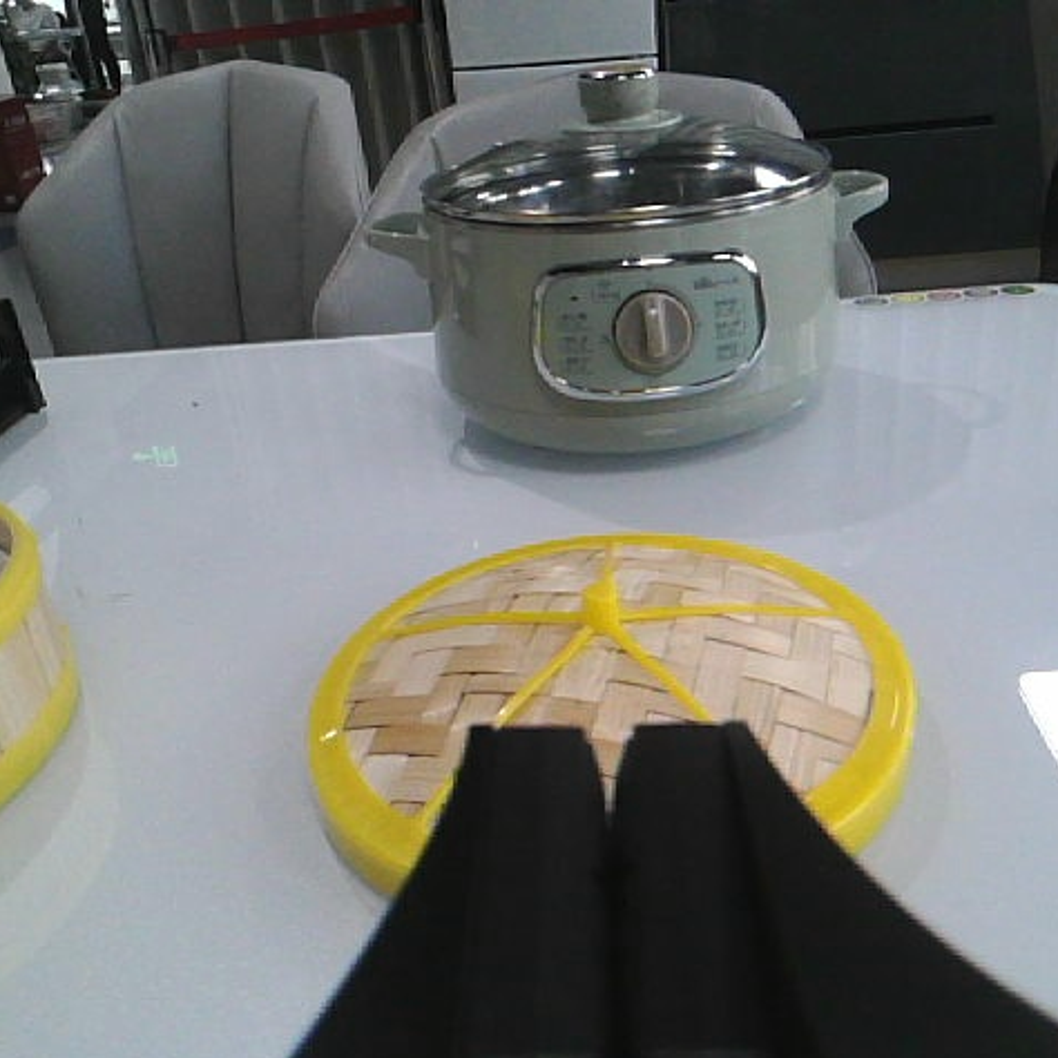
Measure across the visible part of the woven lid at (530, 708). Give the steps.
Physical span ≈ 21.4 cm
Edge pixels: (313, 727), (909, 675)
Span in the image = √((909 − 313)² + (727 − 675)²) = 598 px
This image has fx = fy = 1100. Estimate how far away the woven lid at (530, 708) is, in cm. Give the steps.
Distance = focal length × physical span ÷ span in the image = 1100 × 21.4 ÷ 598 = 39.4 cm
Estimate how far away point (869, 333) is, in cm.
79.9
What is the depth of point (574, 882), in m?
0.089
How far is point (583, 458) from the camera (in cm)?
63.7
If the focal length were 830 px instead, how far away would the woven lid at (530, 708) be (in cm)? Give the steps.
Distance = focal length × physical span ÷ span in the image = 830 × 21.4 ÷ 598 = 29.7 cm
